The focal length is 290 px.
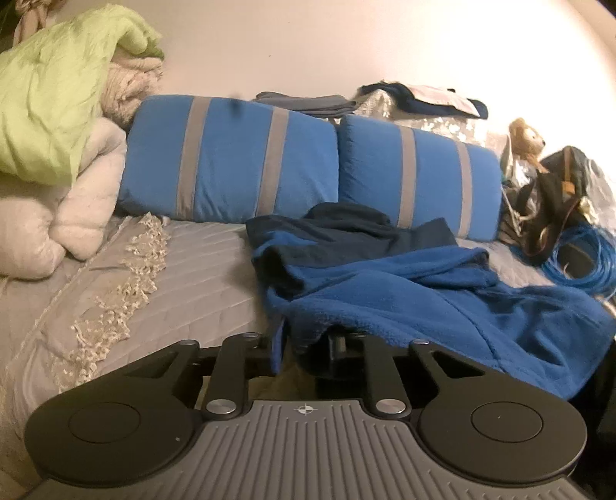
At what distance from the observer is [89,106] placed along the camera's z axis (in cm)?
30.7

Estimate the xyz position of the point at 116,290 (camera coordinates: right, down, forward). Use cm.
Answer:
(-26.7, 4.9, 33.2)

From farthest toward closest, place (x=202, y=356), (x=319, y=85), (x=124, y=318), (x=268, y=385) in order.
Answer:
1. (x=319, y=85)
2. (x=124, y=318)
3. (x=268, y=385)
4. (x=202, y=356)

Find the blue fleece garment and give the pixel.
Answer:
(443,308)

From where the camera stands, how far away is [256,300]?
38.3 centimetres

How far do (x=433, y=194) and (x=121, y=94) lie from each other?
88.5 centimetres

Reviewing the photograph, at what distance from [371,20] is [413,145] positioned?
630 mm

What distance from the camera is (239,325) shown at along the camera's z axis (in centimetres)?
32.8

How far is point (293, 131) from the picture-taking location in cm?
68.1

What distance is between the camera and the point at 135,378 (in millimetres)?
63

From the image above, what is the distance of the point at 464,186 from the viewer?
76.6 centimetres

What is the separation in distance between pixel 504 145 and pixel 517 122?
24.5cm

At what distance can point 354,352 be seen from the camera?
0.096 m

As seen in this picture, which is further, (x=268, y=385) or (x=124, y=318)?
(x=124, y=318)

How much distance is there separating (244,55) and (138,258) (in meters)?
0.861

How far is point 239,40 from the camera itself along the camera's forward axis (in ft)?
2.668

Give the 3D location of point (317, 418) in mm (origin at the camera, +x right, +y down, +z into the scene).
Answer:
(3, 37, 56)

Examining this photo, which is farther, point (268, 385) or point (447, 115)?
point (447, 115)
